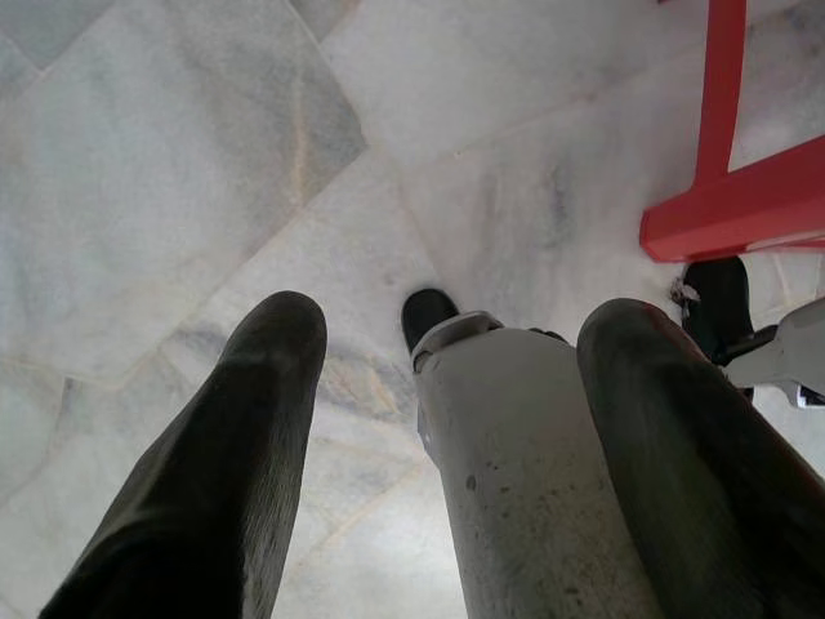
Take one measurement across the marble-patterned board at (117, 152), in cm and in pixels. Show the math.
Physical span ≈ 31.7 cm
Edge pixels: (45, 76), (231, 272)
Span in the image = √((231 − 45)² + (272 − 76)²) = 270 px
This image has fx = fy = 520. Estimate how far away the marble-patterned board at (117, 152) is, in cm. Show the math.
Depth = focal length × physical span / span in the image = 520 × 31.7 / 270 = 61.1 cm
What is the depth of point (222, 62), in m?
0.600
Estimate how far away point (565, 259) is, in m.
0.609
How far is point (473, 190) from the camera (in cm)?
60.4
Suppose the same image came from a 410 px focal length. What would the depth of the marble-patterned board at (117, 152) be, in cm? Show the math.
Depth = focal length × physical span / span in the image = 410 × 31.7 / 270 = 48.1 cm
